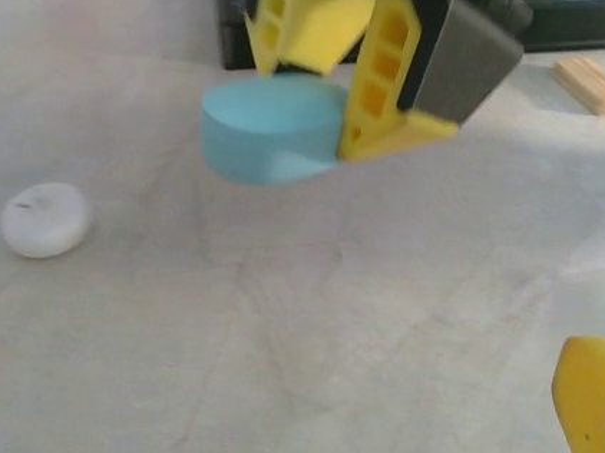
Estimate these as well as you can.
### Before I pick it up, is the white case at [46, 218] wider than 3 centimeters? (Y/N)
Y

